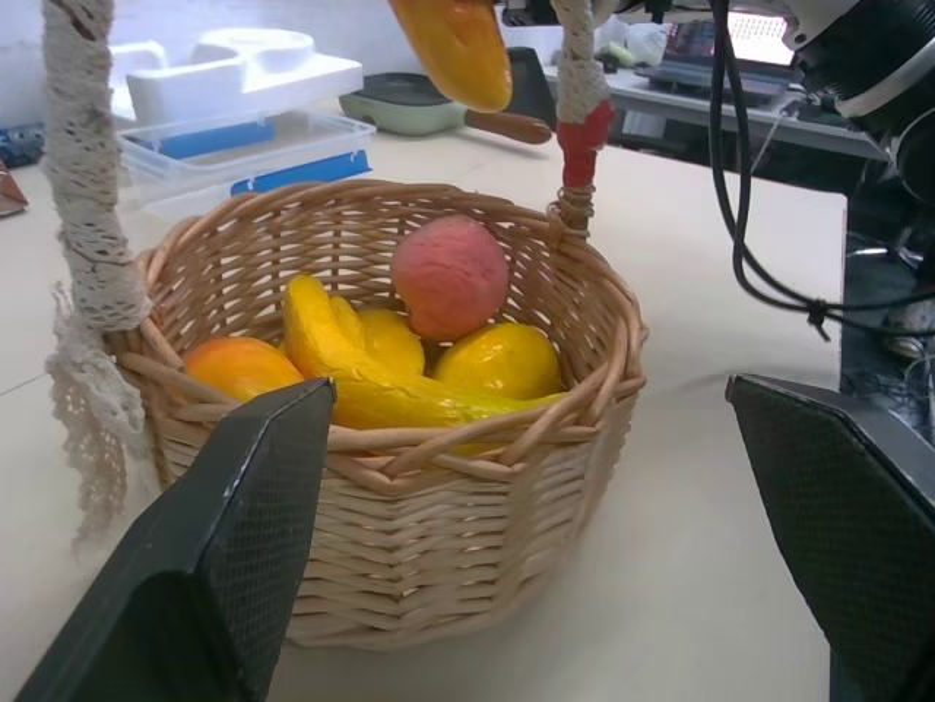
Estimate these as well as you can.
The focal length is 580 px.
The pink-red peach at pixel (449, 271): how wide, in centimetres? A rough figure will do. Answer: About 5 cm
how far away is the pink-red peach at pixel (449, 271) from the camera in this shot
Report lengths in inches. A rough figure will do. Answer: About 11 in
